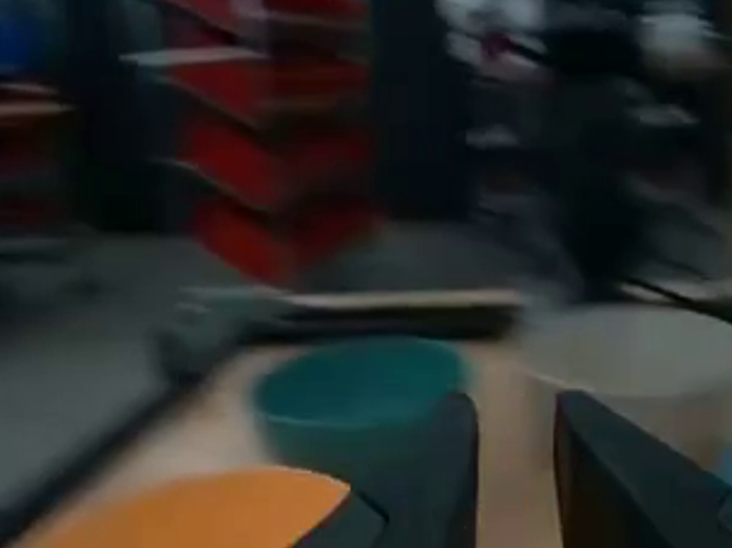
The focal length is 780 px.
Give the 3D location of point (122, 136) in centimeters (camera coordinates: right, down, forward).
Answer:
(-131.2, -74.9, 444.8)

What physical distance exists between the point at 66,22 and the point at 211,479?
4.389 m

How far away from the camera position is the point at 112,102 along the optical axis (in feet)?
14.477

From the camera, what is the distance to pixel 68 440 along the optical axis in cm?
253.9

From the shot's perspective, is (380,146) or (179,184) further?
(380,146)

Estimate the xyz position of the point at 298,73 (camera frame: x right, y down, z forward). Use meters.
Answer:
(-0.281, -0.868, 3.462)

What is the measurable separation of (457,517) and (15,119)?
438.5 centimetres

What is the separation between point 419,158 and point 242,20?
4.995 feet

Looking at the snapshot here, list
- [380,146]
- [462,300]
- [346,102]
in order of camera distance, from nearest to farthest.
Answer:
[462,300] < [346,102] < [380,146]

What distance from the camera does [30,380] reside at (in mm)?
3126

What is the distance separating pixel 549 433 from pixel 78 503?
1.084ft

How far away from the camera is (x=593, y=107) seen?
1.925 feet

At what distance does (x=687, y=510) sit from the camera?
0.223 ft

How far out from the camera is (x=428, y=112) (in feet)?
14.041

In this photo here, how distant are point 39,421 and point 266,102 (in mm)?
1440

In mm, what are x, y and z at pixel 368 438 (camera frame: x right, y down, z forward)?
(3, 95, 450)

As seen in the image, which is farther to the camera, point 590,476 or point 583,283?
point 583,283

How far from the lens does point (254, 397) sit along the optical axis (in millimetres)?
523

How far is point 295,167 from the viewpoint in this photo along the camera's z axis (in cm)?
342.9

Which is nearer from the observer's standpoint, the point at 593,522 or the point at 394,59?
the point at 593,522

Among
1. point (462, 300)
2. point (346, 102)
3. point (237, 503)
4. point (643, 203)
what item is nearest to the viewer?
point (237, 503)

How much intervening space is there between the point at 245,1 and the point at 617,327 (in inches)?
109.53

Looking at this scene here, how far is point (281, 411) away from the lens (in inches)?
21.37
